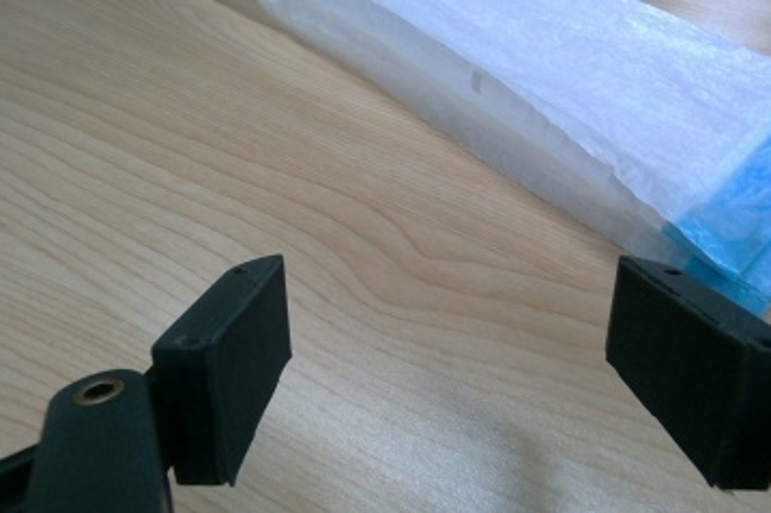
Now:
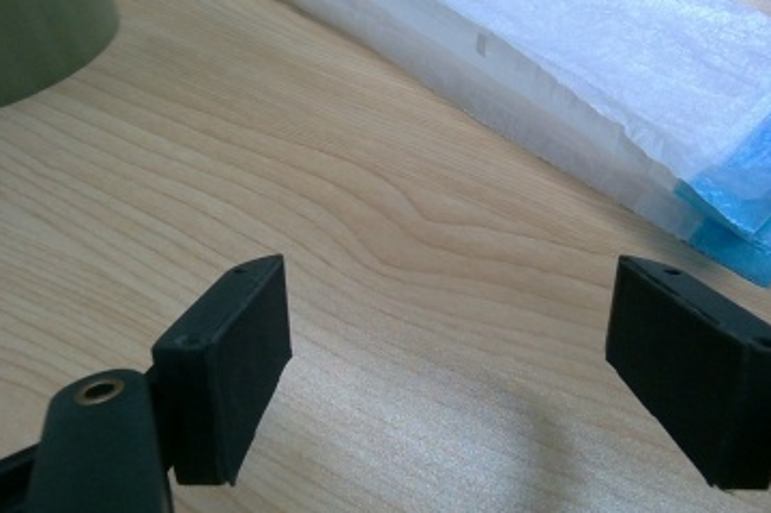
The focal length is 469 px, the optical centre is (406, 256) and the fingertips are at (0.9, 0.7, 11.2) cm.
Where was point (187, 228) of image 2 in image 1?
[188, 263]
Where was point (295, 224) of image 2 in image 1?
[294, 259]
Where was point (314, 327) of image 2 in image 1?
[311, 363]
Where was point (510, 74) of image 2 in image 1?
[504, 110]
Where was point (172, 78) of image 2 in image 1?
[175, 109]
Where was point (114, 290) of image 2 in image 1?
[116, 326]
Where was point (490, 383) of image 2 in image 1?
[483, 421]
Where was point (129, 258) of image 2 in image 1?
[131, 293]
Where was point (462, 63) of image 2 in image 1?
[458, 98]
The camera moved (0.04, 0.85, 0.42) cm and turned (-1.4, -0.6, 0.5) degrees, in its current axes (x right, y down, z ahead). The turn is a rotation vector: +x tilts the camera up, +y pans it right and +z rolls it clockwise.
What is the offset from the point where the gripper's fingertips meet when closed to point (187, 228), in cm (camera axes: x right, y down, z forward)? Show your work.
In image 1: (188, 263)
Lens distortion: small
Without the rotation = (188, 263) rotated by (1.4, 0.6, -0.5) degrees = (194, 253)
Shift in y = 253 - 228 = 25 px
Pixels from centre = 253 - 256 = -3 px
Depth = (focal length · move down - pixels from centre · move ahead) / shift = (469 · 0.85 - (-3) · 0.42) / 25 = (398.65 - (-1.26)) / 25 = 399.91 / 25 = 16.0 cm
Right of the camera = (x - centre x) · depth / focal length = (187 - 406) · 16.0 / 469 = -7.5 cm
Down from the camera = (y - centre y) · depth / focal length = (228 - 256) · 16.0 / 469 = -1.0 cm
From the fingertips = (right, down, depth) - fingertips = (-7.5, -1.0, 16.0) - (0.9, 0.7, 11.2) = (-8.4, -1.7, 4.8) cm
Between the fingers? no
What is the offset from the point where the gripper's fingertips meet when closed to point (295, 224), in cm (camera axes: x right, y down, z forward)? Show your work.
In image 1: (294, 259)
Lens distortion: small
Without the rotation = (294, 259) rotated by (1.4, 0.6, -0.5) degrees = (299, 248)
Shift in y = 248 - 224 = 24 px
Pixels from centre = 248 - 256 = -8 px
Depth = (focal length · move down - pixels from centre · move ahead) / shift = (469 · 0.85 - (-8) · 0.42) / 24 = (398.65 - (-3.36)) / 24 = 402.01 / 24 = 16.8 cm
Right of the camera = (x - centre x) · depth / focal length = (295 - 406) · 16.8 / 469 = -4.0 cm
Down from the camera = (y - centre y) · depth / focal length = (224 - 256) · 16.8 / 469 = -1.1 cm
From the fingertips = (right, down, depth) - fingertips = (-4.0, -1.1, 16.8) - (0.9, 0.7, 11.2) = (-4.9, -1.8, 5.6) cm
Between the fingers? no
